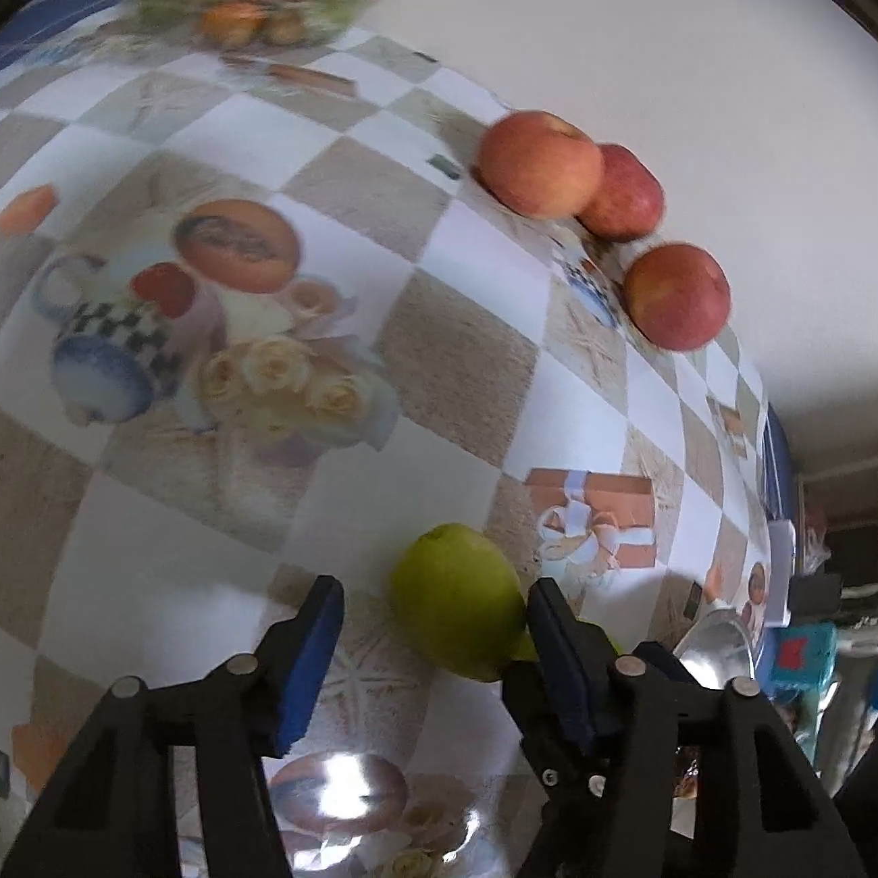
[request] Which horizontal direction must the silver bowl @ 714,650 itself travel to be centred in the picture?
[reply] left
[request] I'm curious, is the green fruit @ 455,596 wider than 2 cm? Answer yes or no.
[reply] yes
[request] If a person carried the silver bowl @ 714,650 to the green fruit @ 455,596, would they be moving it farther from the camera or closer to the camera?
[reply] closer
[request] Find the silver bowl @ 714,650 in the image. Is the green fruit @ 455,596 to the right or left of it?
[reply] left
